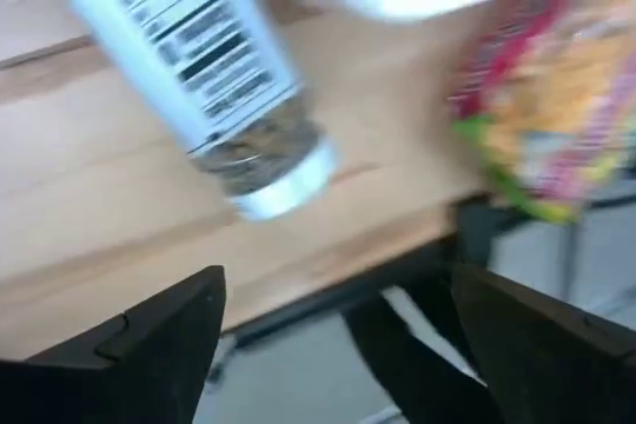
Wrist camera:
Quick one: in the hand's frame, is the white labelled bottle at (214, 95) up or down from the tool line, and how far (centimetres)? up by 5.0 centimetres
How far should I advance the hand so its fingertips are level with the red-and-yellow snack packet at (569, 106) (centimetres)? 6.3 centimetres
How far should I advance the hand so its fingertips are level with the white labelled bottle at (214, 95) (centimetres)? 1.6 centimetres
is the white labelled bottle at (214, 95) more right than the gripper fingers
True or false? false
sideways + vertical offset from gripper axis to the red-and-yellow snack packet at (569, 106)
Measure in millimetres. right by 94 millimetres, up by 45 millimetres
